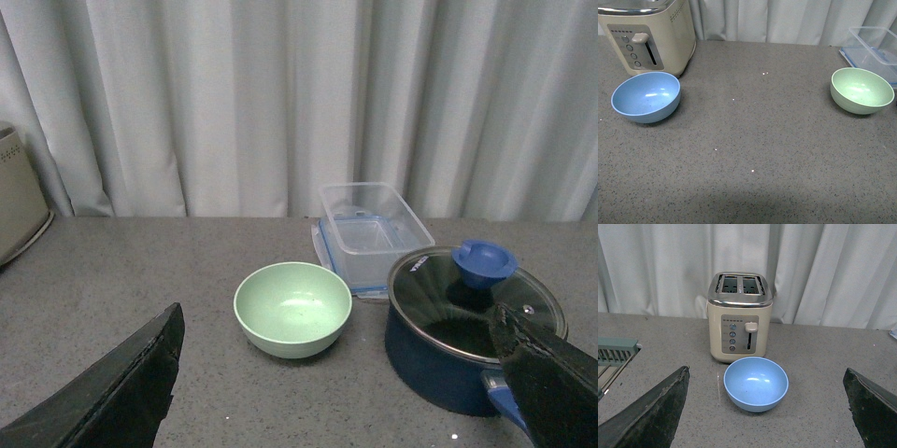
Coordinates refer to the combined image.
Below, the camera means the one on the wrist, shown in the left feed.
Robot, how far are your fingertips from the green bowl @ 292,309, in inches? A rough figure will do.
About 16 inches from the green bowl @ 292,309.

